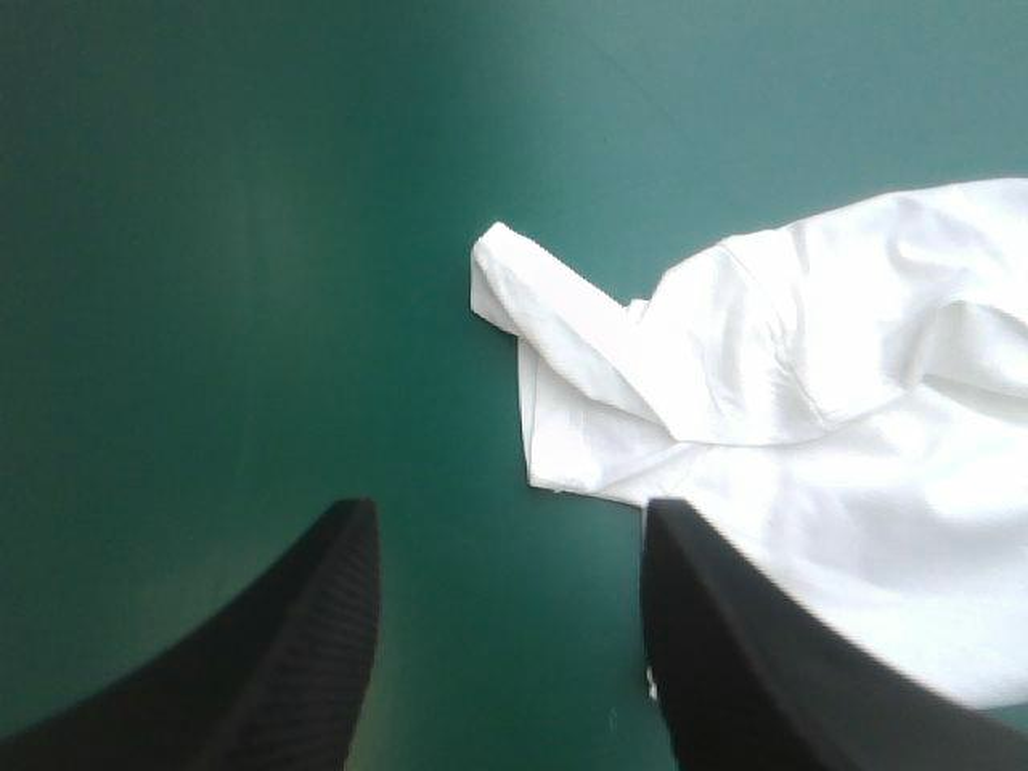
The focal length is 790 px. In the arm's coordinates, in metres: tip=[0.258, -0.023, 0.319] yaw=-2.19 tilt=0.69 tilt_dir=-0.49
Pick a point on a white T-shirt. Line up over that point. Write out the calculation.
White T-shirt: at (815, 381)
Where the gripper would land: (575, 590)
Offset right in the image ≈ 0.112 m
Offset up in the image ≈ 0.086 m
Image right, in the arm's axes = (cos(yaw), sin(yaw)) = (cos(-2.19), sin(-2.19)) = (-0.580, -0.814)
Image up, in the arm's axes = (-sin(yaw), cos(yaw)) = (0.814, -0.580)
Move = offset right × image right + offset up × image up = 0.112 × (-0.580, -0.814) + 0.086 × (0.814, -0.580) = (0.005, -0.141) m
New position = tip + move = (0.258, -0.023) + (0.005, -0.141) = (0.263, -0.164) m
Distance to move = √(0.005² + (-0.141)²) = 0.141 m
Already lined up (within 0.02 m)? 0.141 ≥ 0.02, so no
